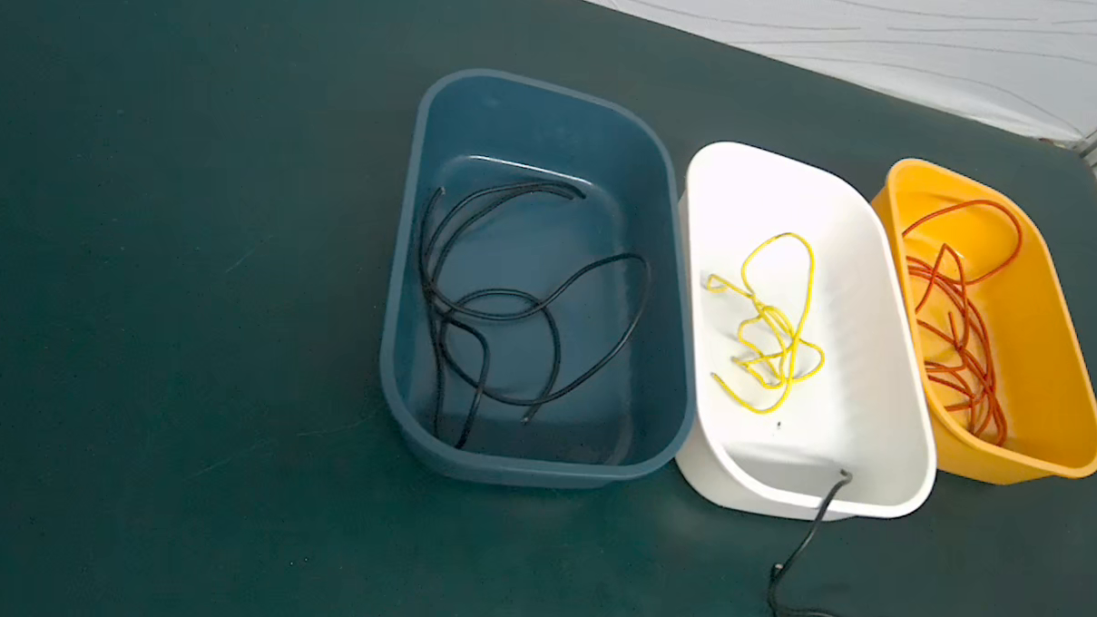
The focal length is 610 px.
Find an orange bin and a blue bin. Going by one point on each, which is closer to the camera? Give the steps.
Orange bin: pixel (1056, 441), depth ≈ 46.0 cm
Blue bin: pixel (505, 127), depth ≈ 41.5 cm
Depths: 41.5 < 46.0
Closer: blue bin
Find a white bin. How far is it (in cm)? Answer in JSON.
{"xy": [850, 422], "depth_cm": 43.5}
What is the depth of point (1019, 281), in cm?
52.7
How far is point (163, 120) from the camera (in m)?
0.372
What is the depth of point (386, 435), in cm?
33.4
